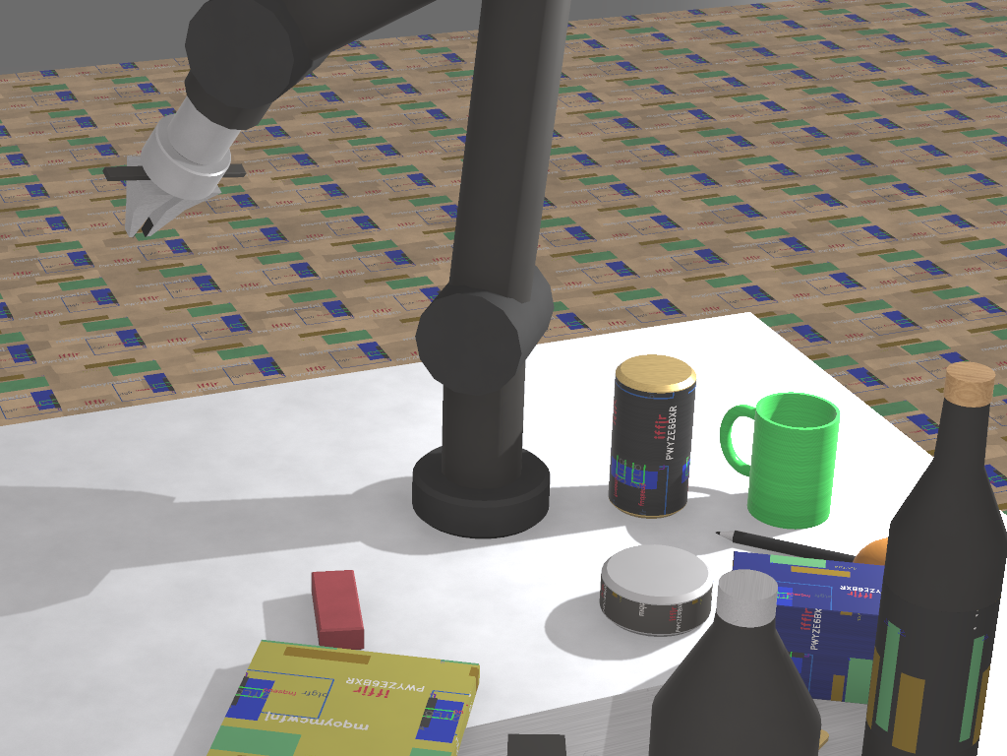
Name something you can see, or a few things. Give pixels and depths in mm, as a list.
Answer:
- block (337,609): 1613 mm
- mug (788,458): 1755 mm

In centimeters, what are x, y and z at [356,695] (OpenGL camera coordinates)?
(-10.3, -22.1, -151.9)

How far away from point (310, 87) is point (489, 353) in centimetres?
408.4

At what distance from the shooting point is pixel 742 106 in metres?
5.632

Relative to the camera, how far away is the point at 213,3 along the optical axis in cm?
158.8

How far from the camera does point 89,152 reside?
5.181 m

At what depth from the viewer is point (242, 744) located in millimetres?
1463

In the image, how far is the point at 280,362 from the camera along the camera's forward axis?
416.3 cm

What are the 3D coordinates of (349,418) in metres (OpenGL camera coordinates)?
(-0.137, -0.036, -1.938)

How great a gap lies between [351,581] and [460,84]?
4.185 meters

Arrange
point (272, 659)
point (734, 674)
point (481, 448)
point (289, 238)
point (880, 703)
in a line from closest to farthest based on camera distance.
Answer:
point (734, 674) → point (880, 703) → point (272, 659) → point (481, 448) → point (289, 238)

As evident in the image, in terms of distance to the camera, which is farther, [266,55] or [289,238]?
[289,238]

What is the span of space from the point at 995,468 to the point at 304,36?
250.9 cm

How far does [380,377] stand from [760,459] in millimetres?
410

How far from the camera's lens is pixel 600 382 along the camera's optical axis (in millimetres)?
2021

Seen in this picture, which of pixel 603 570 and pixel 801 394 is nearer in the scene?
pixel 603 570

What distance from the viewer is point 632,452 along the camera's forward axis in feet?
5.790

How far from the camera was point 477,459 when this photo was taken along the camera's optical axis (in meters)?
1.744
